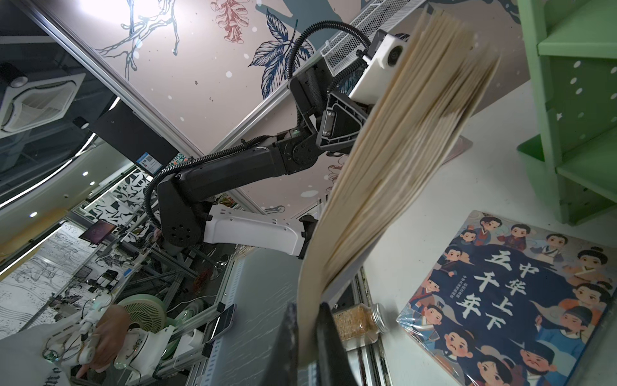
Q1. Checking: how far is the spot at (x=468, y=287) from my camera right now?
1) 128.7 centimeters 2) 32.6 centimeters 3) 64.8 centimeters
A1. 2)

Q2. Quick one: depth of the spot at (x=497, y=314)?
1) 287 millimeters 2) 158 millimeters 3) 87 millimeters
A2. 1)

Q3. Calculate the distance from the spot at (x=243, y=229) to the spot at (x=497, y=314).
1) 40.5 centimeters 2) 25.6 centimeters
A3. 1)

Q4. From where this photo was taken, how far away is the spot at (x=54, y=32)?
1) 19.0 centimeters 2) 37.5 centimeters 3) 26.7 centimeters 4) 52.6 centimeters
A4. 4)

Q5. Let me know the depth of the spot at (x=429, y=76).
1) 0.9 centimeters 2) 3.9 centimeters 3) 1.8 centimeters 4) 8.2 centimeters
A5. 4)

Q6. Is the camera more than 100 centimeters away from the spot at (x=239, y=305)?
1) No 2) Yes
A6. 1)

